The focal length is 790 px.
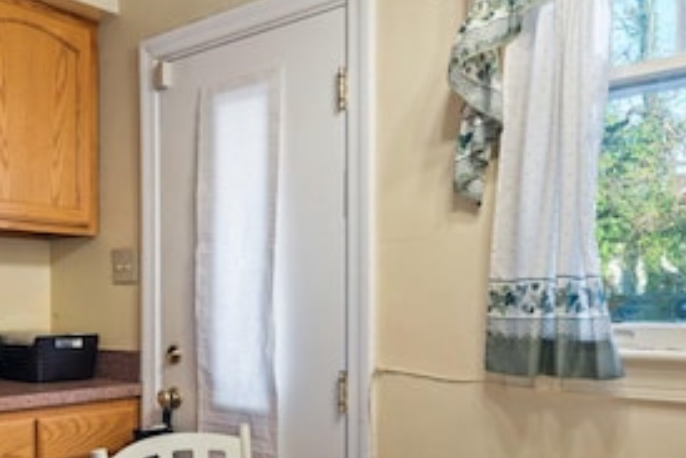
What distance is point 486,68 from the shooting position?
72.3 inches

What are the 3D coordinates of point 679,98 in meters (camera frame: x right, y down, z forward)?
(0.68, -0.27, 1.74)

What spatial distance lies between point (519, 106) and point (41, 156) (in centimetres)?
163

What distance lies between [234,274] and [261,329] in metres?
0.20

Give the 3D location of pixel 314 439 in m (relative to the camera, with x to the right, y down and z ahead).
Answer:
(-0.09, 0.58, 2.13)

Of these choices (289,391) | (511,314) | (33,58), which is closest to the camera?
(511,314)

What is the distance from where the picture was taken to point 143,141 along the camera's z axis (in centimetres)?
261

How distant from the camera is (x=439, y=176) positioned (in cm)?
197

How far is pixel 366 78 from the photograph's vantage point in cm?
209

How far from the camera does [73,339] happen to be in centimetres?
254

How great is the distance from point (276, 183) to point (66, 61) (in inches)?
40.8

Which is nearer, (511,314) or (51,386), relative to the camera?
(511,314)

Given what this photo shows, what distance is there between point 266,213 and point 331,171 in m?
0.25

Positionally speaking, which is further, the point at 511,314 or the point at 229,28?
the point at 229,28

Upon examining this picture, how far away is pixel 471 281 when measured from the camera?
1.90 meters

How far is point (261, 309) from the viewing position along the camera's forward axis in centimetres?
225

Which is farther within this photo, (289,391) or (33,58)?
(33,58)

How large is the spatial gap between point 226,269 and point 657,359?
1.21 meters

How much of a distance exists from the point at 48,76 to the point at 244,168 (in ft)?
2.84

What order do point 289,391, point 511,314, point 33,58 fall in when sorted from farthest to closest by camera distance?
point 33,58, point 289,391, point 511,314

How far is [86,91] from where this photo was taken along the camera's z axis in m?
2.78

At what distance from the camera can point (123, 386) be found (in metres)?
2.50

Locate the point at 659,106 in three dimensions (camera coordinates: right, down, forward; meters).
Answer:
(0.65, -0.25, 1.76)
